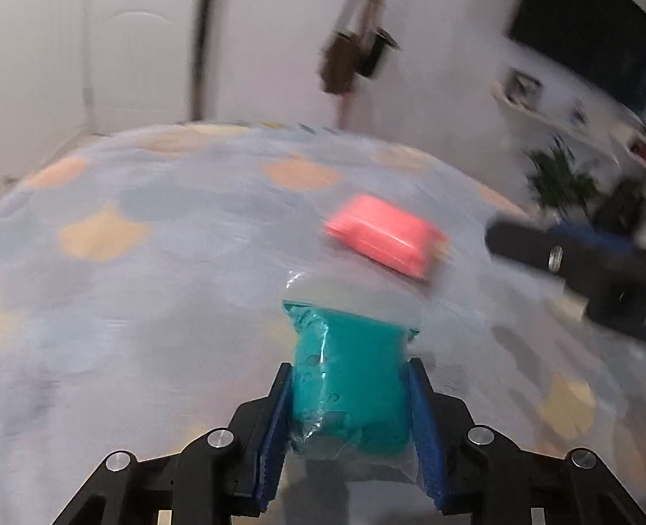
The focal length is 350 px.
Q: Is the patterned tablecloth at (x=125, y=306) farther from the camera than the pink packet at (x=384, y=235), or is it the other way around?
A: the pink packet
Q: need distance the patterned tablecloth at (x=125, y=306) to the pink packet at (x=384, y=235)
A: ~0.138 m
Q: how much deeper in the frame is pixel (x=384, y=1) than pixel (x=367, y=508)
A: ~1.113 m
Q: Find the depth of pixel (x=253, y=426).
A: ~0.083 m
